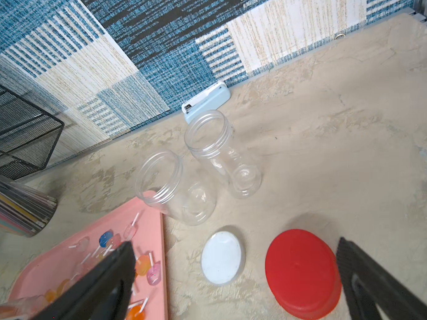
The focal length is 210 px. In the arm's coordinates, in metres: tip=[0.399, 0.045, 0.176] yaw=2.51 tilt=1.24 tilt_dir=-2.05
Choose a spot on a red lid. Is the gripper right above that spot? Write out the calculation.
Red lid: pixel (301, 272)
Going straight down, the gripper lands at: (298, 299)
Gap right in the image ≈ 0.006 m
Gap up in the image ≈ 0.019 m
Image right, in the arm's axes = (cos(yaw), sin(yaw)) = (cos(2.51), sin(2.51)) = (-0.807, 0.590)
Image up, in the arm's axes = (-sin(yaw), cos(yaw)) = (-0.590, -0.807)
Move = gap right × image right + gap up × image up = 0.006 × (-0.807, 0.590) + 0.019 × (-0.590, -0.807) = (-0.016, -0.012) m
Goal = tip + move = (0.399, 0.045) + (-0.016, -0.012) = (0.383, 0.033) m
Distance to move = √((-0.016)² + (-0.012)²) = 0.02000 m
Lined up (within 0.02 m)? 0.02000 ≥ 0.02, so no
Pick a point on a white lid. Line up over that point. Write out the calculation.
White lid: pixel (221, 257)
Going straight down, the gripper lands at: (298, 299)
Gap right in the image ≈ -0.088 m
Gap up in the image ≈ 0.044 m
Image right, in the arm's axes = (cos(yaw), sin(yaw)) = (cos(2.51), sin(2.51)) = (-0.807, 0.590)
Image up, in the arm's axes = (-sin(yaw), cos(yaw)) = (-0.590, -0.807)
Move = gap right × image right + gap up × image up = -0.088 × (-0.807, 0.590) + 0.044 × (-0.590, -0.807) = (0.045, -0.087) m
Goal = tip + move = (0.399, 0.045) + (0.045, -0.087) = (0.444, -0.042) m
Distance to move = √(0.045² + (-0.087)²) = 0.098 m
Lined up already (within 0.02 m)? 0.098 ≥ 0.02, so no
